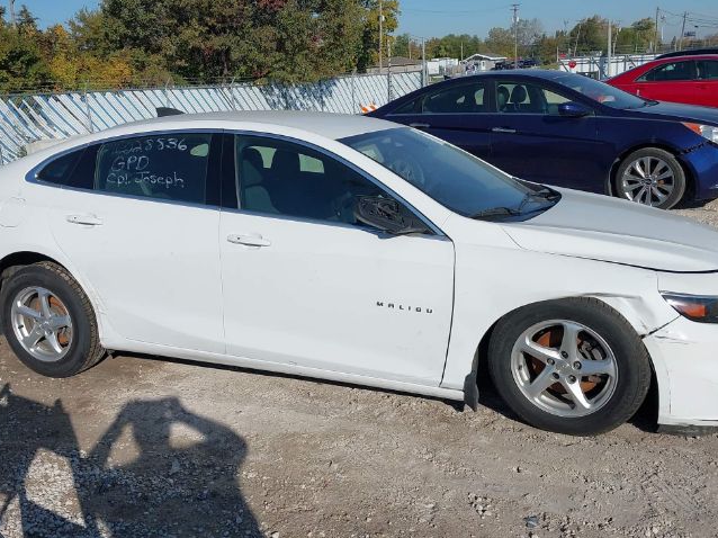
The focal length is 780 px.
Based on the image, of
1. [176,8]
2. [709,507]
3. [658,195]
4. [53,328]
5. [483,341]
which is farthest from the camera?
[176,8]

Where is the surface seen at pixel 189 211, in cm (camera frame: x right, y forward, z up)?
(-92, 425, 32)

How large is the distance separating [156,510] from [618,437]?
222 cm

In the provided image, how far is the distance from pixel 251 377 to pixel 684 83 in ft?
45.1

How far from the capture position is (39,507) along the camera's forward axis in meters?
3.37

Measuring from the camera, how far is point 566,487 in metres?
3.44

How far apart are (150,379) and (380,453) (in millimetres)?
1670

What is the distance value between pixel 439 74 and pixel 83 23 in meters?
23.1

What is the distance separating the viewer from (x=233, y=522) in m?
3.24

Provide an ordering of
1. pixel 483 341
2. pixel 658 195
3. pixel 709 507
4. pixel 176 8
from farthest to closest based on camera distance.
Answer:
pixel 176 8 > pixel 658 195 > pixel 483 341 > pixel 709 507

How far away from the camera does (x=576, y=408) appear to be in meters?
3.74

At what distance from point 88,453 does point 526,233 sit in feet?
7.92

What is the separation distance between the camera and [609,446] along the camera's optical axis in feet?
12.3

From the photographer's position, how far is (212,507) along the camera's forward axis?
11.0 ft

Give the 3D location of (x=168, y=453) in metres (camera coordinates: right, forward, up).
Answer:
(-0.95, 3.84, -0.91)

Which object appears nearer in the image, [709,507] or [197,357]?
[709,507]

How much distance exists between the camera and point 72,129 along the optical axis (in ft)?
65.0

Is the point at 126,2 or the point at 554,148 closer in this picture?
the point at 554,148

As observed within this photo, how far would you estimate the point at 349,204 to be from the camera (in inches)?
158

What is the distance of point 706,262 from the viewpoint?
12.0 ft

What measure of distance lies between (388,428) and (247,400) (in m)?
0.86

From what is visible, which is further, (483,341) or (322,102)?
(322,102)

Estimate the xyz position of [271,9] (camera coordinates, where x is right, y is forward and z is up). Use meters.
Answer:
(-3.32, 29.86, 9.87)
